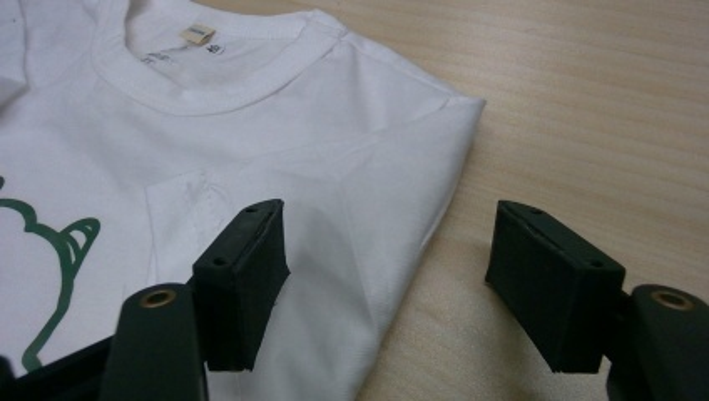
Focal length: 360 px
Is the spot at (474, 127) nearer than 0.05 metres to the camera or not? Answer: No
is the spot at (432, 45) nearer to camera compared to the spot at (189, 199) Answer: No
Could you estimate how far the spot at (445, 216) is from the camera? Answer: Approx. 0.123 metres
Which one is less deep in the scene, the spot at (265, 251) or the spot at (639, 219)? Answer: The spot at (265, 251)
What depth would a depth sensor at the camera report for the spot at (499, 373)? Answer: Approx. 0.097 metres
